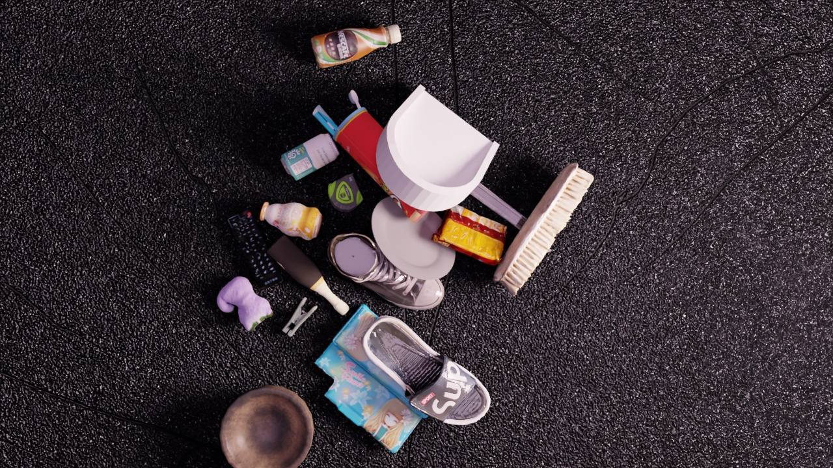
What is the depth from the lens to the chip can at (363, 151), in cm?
108.0
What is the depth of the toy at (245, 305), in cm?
110.4
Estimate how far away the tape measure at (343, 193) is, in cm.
112.5
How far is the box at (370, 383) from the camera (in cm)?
111.1
